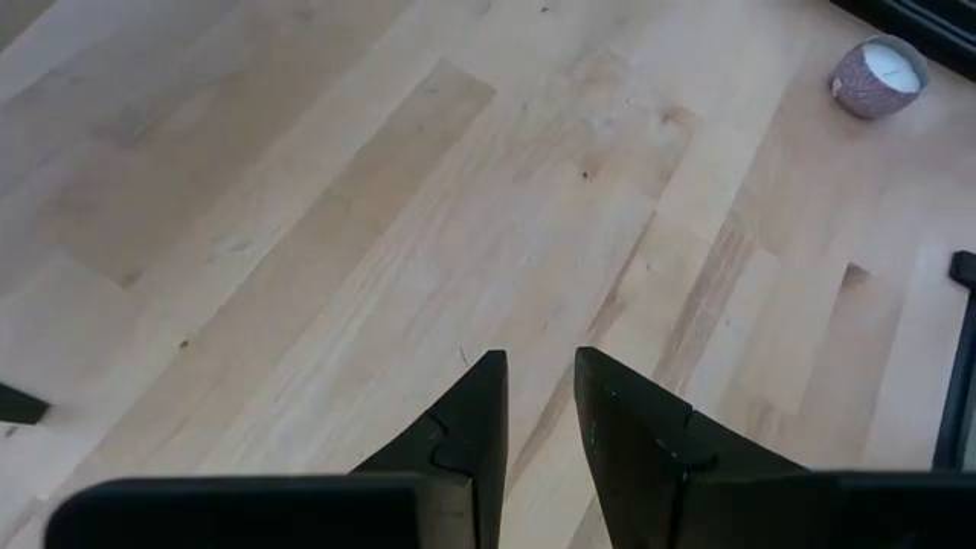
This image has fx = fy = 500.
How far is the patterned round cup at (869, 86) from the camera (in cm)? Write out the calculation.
Actual size: about 6.9 cm
Edge pixels: (847, 110), (911, 45)
Size in the image = sqrt((911 - 847)^2 + (110 - 45)^2) = 91 px
Depth = focal length * actual size / size in the image = 500 * 6.9 / 91 = 37.9 cm
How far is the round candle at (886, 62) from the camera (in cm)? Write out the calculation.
Actual size: about 5.3 cm
Edge pixels: (867, 43), (915, 91)
Size in the image = sqrt((915 - 867)^2 + (91 - 43)^2) = 68 px
Depth = focal length * actual size / size in the image = 500 * 5.3 / 68 = 39.0 cm
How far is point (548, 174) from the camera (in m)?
0.342
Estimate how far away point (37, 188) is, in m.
0.286
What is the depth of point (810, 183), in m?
0.375
